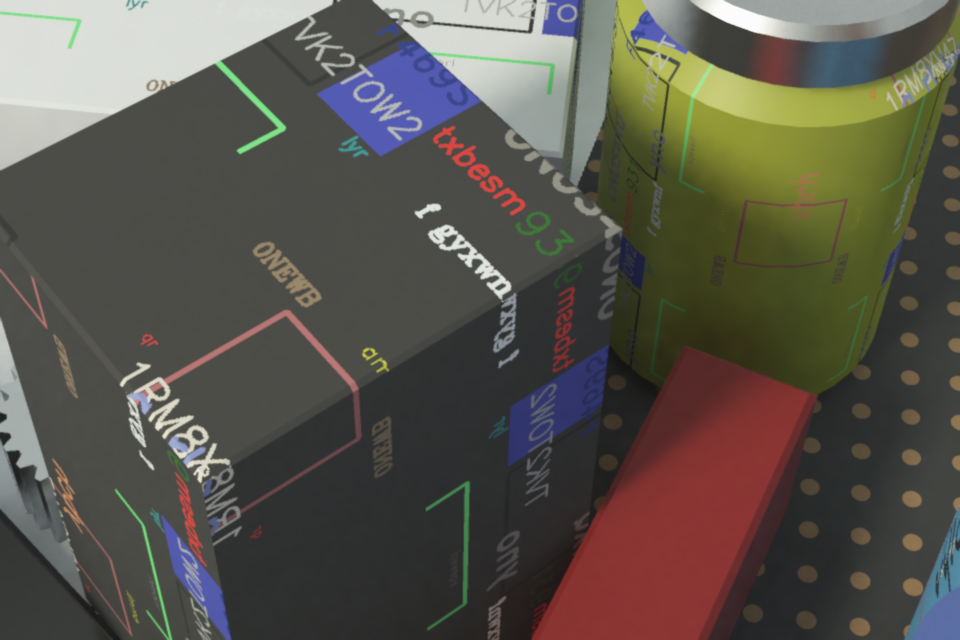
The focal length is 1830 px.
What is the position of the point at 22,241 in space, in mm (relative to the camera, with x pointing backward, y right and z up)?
(-264, -66, 11)

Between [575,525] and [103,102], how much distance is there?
0.121m

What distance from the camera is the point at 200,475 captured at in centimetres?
24.0

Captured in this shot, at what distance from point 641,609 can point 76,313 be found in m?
0.117

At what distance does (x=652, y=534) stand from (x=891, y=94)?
0.090 m

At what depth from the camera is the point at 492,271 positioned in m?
0.262

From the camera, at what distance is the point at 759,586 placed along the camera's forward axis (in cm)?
37.1

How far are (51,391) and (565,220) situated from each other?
0.088 m

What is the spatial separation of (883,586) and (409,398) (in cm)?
15.1

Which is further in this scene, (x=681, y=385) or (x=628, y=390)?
(x=628, y=390)

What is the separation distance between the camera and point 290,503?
25.8 centimetres

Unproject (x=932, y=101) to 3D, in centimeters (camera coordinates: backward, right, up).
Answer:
(-33.5, 8.3, 4.0)

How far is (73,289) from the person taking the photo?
0.258 m

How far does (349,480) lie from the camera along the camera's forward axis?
26.4 cm

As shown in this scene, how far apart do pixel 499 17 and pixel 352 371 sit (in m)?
0.137

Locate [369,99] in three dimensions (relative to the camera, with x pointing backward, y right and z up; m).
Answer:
(-0.283, -0.017, 0.034)

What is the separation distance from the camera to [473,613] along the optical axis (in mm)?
325

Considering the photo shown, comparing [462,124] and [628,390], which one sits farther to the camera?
[628,390]

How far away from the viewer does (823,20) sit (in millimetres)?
312

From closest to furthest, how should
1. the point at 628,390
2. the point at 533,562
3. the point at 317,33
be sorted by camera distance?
the point at 317,33, the point at 533,562, the point at 628,390

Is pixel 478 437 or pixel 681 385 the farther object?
pixel 681 385

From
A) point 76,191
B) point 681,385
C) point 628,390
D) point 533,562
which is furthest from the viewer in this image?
point 628,390

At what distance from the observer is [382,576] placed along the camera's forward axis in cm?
29.2
